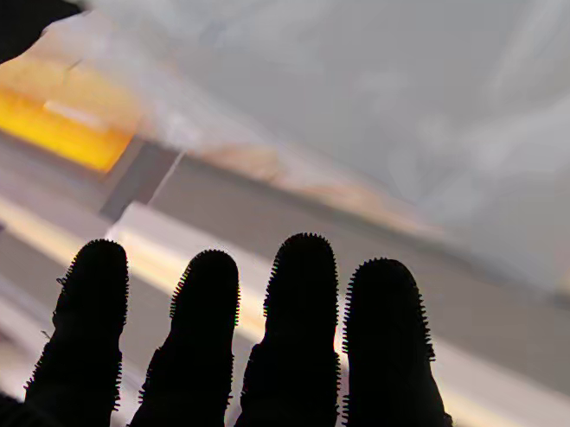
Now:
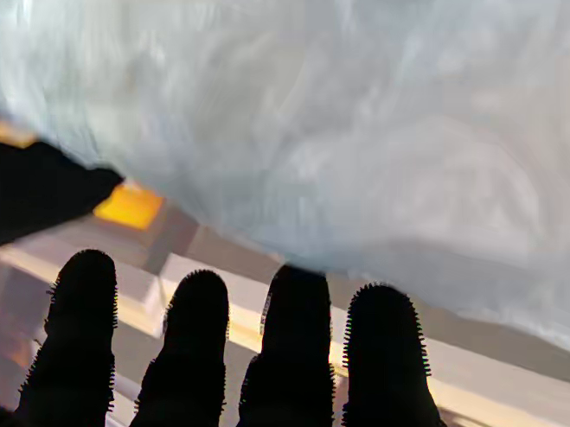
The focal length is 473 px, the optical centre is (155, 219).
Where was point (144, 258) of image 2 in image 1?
[101, 203]
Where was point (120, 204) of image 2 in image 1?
[79, 141]
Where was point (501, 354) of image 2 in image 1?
[450, 337]
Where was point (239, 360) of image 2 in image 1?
hidden
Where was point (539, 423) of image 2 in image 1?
[476, 406]
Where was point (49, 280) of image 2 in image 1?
out of view
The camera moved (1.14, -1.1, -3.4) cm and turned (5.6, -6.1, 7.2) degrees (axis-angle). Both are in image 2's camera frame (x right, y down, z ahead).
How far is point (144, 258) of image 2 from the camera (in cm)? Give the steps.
Same point in image 1: (101, 203)
Lens distortion: small
Without the rotation = (101, 203) rotated by (-5.6, 6.1, -7.2) degrees = (153, 253)
Disparity in x = 153 − 144 = 9 px, too small to triangulate
Depth ≈ 60.6 cm
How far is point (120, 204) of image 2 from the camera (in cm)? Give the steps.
Same point in image 1: (79, 141)
Lens distortion: small
Without the rotation = (79, 141) rotated by (-5.6, 6.1, -7.2) degrees = (124, 195)
Disparity in y = 195 − 204 = -9 px, too small to triangulate
Depth ≈ 67.1 cm
